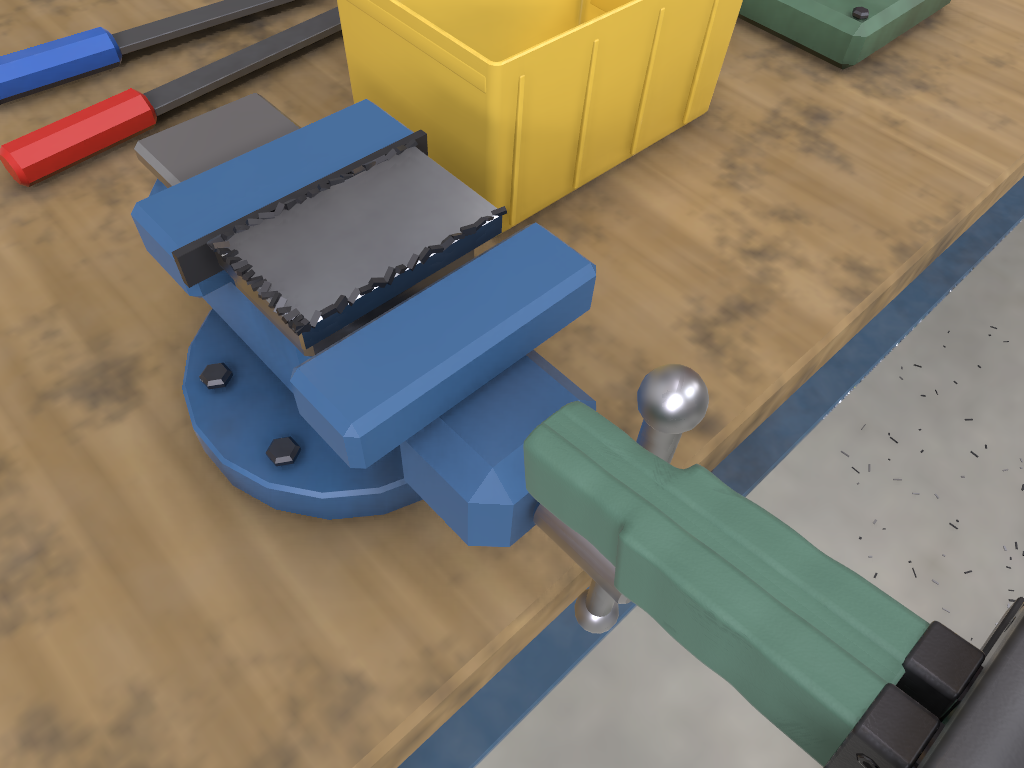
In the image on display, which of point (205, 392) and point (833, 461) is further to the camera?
point (833, 461)

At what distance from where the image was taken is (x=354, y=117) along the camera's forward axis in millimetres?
361

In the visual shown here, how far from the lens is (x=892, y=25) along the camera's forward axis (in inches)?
25.30

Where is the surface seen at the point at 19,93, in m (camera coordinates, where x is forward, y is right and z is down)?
(0.561, -0.356, -0.210)

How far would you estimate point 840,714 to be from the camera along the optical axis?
148 millimetres

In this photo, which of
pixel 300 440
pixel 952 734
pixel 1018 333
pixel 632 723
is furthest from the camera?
pixel 1018 333

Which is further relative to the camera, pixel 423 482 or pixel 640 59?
pixel 640 59

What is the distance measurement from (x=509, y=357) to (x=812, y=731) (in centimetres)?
17.6

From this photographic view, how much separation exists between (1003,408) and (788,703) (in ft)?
5.509

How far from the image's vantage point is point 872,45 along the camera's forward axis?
63.9 centimetres

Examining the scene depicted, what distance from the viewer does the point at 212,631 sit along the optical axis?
34.2 cm

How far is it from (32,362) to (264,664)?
22.5 cm

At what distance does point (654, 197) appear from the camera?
0.535m

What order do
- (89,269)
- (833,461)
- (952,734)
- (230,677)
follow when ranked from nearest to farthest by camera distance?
(952,734)
(230,677)
(89,269)
(833,461)

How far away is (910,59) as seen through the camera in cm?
66.2

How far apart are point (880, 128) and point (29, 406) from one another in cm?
60.8

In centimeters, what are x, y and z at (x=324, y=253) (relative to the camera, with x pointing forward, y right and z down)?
(30.0, -7.3, -5.1)

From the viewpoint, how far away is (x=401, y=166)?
335 mm

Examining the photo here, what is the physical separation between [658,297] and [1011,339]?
155.1 centimetres

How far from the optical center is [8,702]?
32.0 centimetres

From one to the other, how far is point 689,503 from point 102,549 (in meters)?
0.299

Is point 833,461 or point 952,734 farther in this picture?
point 833,461

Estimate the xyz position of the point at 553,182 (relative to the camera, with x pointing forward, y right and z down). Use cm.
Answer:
(50.7, 2.7, -13.2)
